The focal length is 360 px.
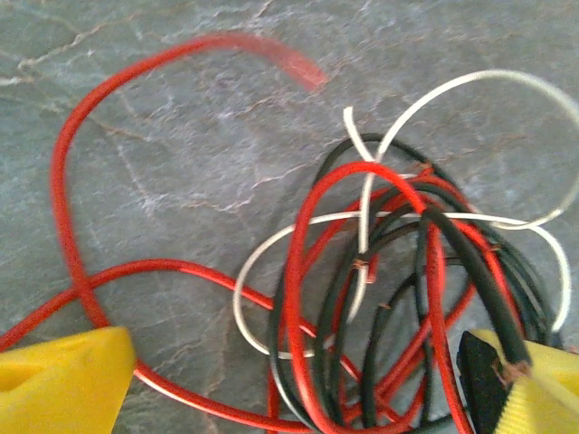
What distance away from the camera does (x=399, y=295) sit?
135mm

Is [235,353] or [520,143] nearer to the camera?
[235,353]

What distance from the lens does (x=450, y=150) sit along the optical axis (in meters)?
0.166

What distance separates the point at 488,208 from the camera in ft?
0.557

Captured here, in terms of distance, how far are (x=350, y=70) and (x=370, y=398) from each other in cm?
12.4

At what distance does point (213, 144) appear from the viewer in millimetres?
118

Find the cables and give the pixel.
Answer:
[389,298]

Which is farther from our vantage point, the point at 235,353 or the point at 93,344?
the point at 235,353

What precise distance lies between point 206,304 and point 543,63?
0.783 feet

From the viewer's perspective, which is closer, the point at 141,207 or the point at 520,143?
the point at 141,207

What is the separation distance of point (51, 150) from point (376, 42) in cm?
13.4

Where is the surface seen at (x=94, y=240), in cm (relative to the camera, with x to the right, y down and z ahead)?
(-5.3, 0.6, 9.9)

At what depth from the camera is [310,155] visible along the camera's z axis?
0.133 metres

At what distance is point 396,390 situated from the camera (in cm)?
13.2

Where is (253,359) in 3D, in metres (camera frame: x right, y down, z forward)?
(-0.010, 0.045, 0.112)

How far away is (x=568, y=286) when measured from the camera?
185 mm

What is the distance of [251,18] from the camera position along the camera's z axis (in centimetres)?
13.1

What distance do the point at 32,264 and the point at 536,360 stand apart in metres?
0.119
